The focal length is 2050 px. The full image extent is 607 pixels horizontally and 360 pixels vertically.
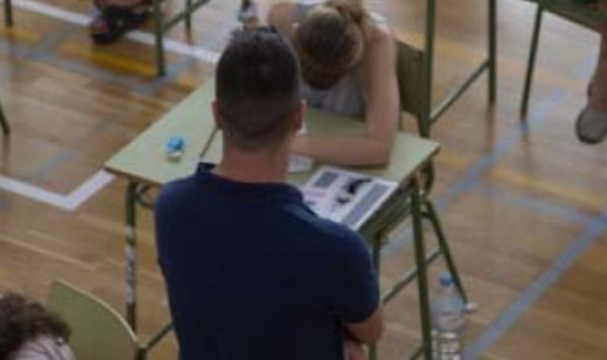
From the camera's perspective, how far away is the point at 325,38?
558 centimetres

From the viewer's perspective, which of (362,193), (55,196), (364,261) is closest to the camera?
(364,261)

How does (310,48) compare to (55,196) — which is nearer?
(310,48)

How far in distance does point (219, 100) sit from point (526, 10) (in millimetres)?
4237

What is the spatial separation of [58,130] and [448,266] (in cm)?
172

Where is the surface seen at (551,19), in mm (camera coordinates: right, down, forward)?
(952, -617, 7924)

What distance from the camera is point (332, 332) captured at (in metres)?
3.96

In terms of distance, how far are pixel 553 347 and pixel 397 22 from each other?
2.08m

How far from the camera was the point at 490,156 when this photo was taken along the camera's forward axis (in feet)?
23.4

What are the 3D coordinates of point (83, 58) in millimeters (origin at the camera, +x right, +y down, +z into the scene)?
(-833, -459, 7795)

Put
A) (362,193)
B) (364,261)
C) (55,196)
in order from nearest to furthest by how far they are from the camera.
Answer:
(364,261), (362,193), (55,196)

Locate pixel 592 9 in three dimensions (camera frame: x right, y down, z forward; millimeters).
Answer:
(942, -555, 6720)

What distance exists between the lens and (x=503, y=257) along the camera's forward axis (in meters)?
6.60

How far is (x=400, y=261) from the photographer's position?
21.7ft

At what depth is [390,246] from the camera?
6692 millimetres

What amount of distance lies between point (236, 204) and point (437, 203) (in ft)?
10.2

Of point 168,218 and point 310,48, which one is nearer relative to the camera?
point 168,218

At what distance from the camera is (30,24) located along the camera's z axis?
804 centimetres

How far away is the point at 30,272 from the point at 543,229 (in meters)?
1.67

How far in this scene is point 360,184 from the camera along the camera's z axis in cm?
555

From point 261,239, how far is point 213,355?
0.31 metres

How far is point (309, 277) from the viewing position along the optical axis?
3832mm

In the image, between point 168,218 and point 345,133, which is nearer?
point 168,218
